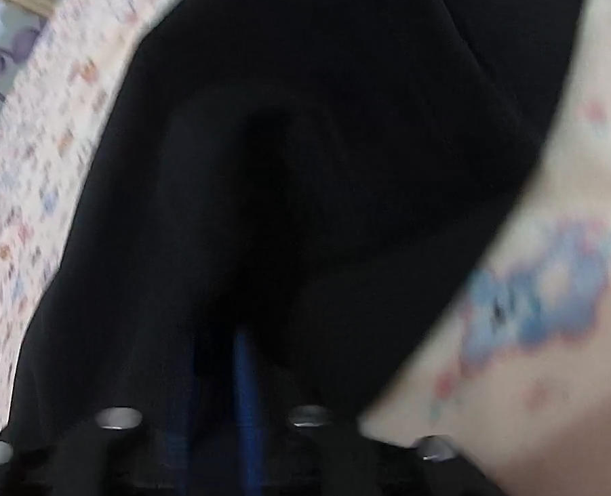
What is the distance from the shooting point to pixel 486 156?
0.356 feet

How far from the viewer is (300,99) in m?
0.134

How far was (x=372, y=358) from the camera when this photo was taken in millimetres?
115

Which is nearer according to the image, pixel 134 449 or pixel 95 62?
pixel 134 449

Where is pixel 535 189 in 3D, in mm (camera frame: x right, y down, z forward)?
(63, -15, 100)

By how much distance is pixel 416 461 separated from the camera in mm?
71

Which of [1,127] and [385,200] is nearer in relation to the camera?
[385,200]

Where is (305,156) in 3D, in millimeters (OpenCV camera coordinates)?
(0, -29, 132)

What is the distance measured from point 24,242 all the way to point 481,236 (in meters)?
0.508

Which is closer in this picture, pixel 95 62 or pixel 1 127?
pixel 95 62

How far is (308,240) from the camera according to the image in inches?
5.03

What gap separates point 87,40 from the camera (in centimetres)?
51.6

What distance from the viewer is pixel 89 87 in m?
0.402

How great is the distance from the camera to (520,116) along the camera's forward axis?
0.106 meters

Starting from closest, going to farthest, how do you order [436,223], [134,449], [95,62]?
1. [134,449]
2. [436,223]
3. [95,62]

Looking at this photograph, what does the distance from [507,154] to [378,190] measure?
0.040 meters

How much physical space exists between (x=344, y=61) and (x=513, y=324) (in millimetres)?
94

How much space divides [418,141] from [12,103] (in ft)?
4.140

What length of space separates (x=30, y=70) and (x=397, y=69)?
1.181 m

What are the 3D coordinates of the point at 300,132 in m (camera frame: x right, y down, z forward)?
(-0.001, -0.037, 0.134)

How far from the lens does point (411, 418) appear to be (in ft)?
0.346

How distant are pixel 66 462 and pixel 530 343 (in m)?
0.104

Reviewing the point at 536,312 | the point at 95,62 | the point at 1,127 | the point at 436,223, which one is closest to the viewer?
the point at 536,312
